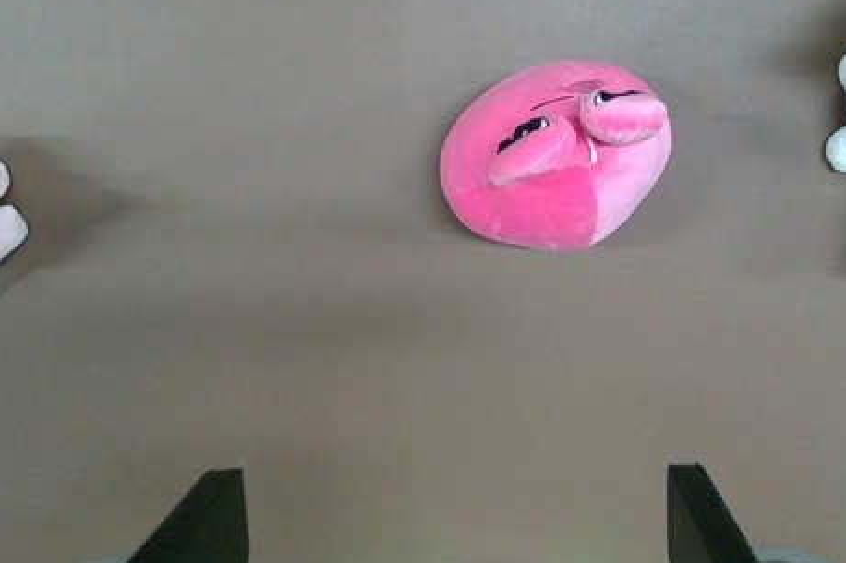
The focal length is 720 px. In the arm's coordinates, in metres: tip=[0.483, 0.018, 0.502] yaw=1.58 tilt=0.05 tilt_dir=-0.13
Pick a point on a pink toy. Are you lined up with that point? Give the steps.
Pink toy: pixel (556, 154)
Spot straight below the gripper: (489, 208)
Error right in the picture ≈ 0.047 m
Error up in the picture ≈ 0.047 m
Picture right, in the arm's axes = (cos(yaw), sin(yaw)) = (cos(1.58), sin(1.58)) = (-0.009, 1.000)
Picture up, in the arm's axes = (-sin(yaw), cos(yaw)) = (-1.000, -0.009)
Move = error right × picture right + error up × picture up = 0.047 × (-0.009, 1.000) + 0.047 × (-1.000, -0.009) = (-0.047, 0.047) m
Target = tip + move = (0.483, 0.018) + (-0.047, 0.047) = (0.436, 0.065) m
Length of the move = √((-0.047)² + 0.047²) = 0.066 m
Lined up (within 0.02 m)? 0.066 ≥ 0.02, so no
